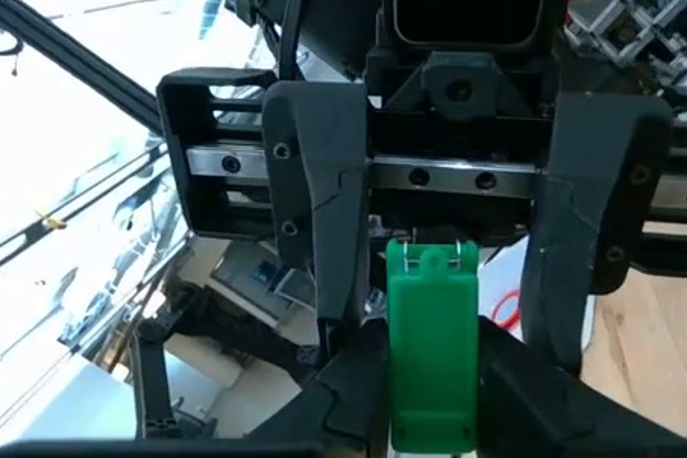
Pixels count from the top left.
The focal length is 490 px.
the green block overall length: 3.7 cm
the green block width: 1.6 cm
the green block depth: 9.0 cm
